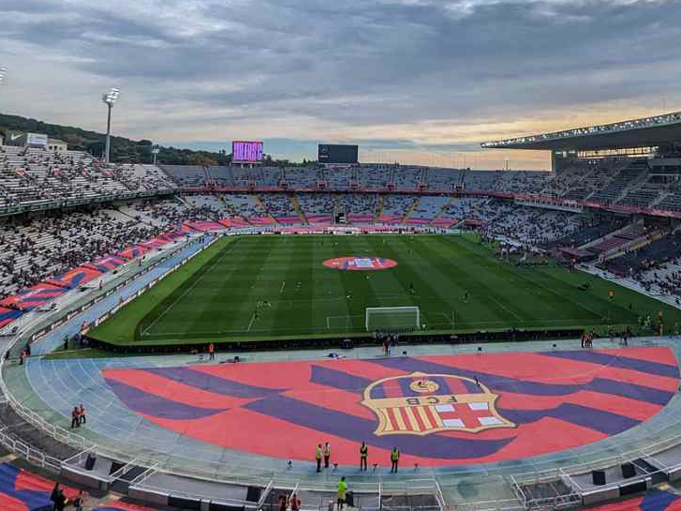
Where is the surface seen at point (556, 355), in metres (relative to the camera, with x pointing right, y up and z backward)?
(11.87, -5.46, -29.83)

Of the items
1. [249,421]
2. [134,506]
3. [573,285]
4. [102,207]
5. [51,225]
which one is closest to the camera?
[134,506]

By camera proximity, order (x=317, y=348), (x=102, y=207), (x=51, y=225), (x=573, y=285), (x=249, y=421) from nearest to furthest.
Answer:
(x=249, y=421) → (x=317, y=348) → (x=573, y=285) → (x=51, y=225) → (x=102, y=207)

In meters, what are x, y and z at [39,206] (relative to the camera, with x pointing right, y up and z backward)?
(-27.87, 4.69, -55.86)

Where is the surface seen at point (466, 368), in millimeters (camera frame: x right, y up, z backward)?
(6498, -5763, -28416)

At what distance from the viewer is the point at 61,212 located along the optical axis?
6593 cm

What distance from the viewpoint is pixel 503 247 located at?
2528 inches

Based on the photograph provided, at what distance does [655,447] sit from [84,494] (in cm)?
1912

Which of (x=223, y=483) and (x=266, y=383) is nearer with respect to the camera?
(x=223, y=483)

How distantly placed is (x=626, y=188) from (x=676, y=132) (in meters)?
12.5

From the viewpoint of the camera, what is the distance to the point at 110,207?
77389 mm

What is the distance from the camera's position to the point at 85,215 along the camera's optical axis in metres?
69.6

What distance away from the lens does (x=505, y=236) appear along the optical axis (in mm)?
73691

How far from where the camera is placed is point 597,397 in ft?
80.4

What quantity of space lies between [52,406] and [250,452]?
30.5ft

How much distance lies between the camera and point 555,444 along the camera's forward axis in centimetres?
2052

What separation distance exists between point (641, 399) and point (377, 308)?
61.6 feet

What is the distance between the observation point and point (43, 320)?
37006 mm

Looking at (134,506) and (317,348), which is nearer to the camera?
(134,506)

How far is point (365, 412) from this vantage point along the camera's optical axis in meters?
24.0

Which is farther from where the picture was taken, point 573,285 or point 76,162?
point 76,162

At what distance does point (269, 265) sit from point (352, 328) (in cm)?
2294

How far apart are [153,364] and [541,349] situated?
20.8 m
